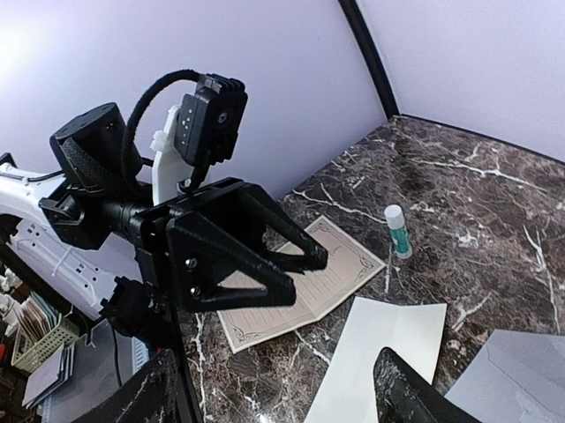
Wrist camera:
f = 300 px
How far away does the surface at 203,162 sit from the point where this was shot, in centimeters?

18.8

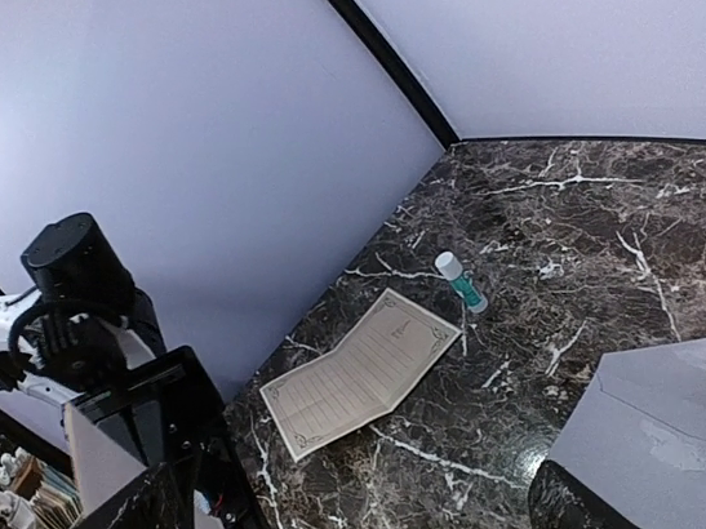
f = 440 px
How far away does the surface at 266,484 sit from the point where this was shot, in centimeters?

54.6

